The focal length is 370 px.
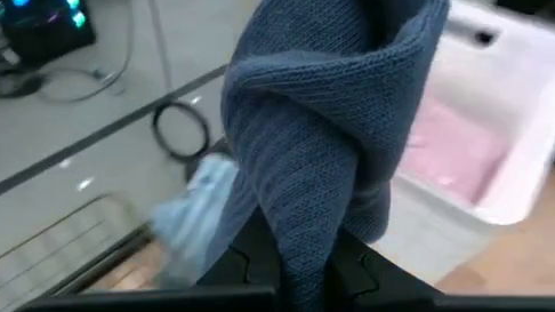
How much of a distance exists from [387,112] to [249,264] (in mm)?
42

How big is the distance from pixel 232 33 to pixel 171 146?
1.156 metres

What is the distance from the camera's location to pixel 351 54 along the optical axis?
8.7cm

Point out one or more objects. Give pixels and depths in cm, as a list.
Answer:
- knit (326,124): 8.1 cm

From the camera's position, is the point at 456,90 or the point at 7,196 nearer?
the point at 456,90

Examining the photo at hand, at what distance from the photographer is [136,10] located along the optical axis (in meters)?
2.810

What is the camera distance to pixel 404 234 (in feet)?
1.232

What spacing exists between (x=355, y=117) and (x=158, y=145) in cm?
190.2

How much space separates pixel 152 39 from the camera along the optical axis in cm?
255.2

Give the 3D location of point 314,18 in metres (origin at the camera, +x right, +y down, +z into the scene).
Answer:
(0.008, -0.031, 0.085)

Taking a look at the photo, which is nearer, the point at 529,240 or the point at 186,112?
the point at 529,240

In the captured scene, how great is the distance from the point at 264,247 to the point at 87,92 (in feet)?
7.828

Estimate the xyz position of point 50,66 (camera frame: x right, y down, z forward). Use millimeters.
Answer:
(-1467, -575, 2280)

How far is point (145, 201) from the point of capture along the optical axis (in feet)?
5.317

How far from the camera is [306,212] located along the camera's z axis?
79 millimetres

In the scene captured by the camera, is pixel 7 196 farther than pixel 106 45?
No

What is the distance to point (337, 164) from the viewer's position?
0.081 meters

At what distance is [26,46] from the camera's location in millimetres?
2194
